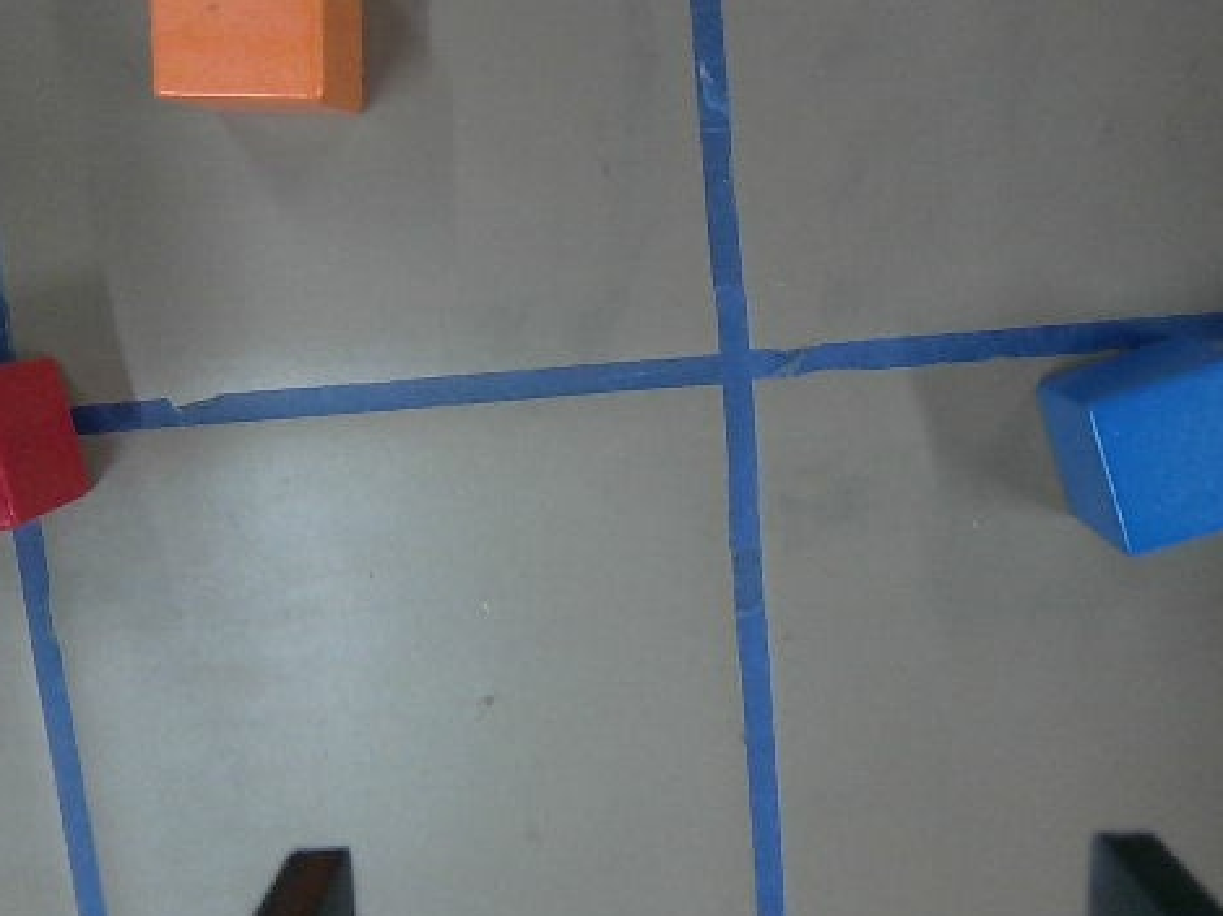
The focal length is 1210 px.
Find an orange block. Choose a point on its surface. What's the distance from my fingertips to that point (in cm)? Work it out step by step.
Where the fingertips would meet: pixel (714, 871), depth ≈ 16.0 cm
Orange block: pixel (258, 1), depth ≈ 33.4 cm
Ahead = object depth - fingertip depth = 33.4 - 16.0 = 17.4 cm
Right of the fingertips ≈ -11.3 cm
Down from the fingertips ≈ -17.8 cm
Total distance = sqrt(ahead^2 + right^2 + down^2) = sqrt(17.4^2 + (-11.3)^2 + (-17.8)^2) = 27.3 cm
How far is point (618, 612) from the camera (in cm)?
41.3
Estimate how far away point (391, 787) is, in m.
0.43
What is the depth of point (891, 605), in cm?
41.0
